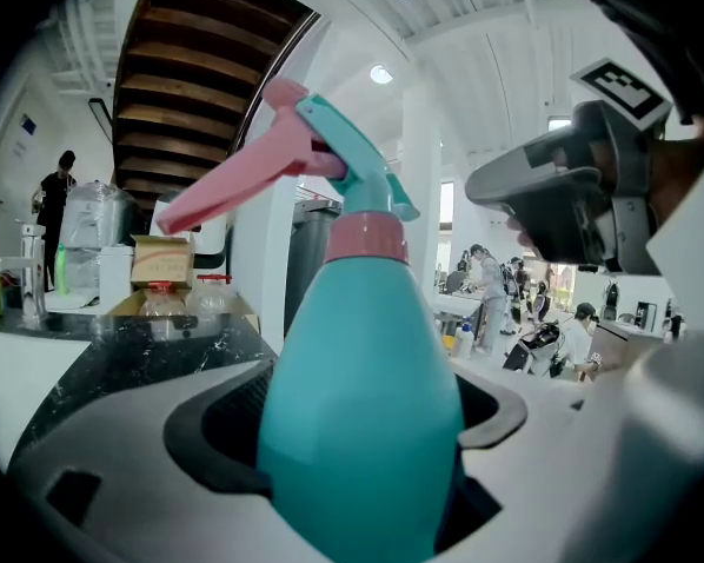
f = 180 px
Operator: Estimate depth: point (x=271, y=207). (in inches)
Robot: 23.8
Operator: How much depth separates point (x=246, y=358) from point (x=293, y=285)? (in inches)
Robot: 27.7
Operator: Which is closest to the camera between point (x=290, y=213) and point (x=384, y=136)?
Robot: point (x=290, y=213)
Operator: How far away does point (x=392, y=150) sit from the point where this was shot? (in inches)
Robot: 199.4
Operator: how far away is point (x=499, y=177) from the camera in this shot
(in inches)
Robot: 4.0
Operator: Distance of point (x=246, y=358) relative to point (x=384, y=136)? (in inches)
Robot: 252.2
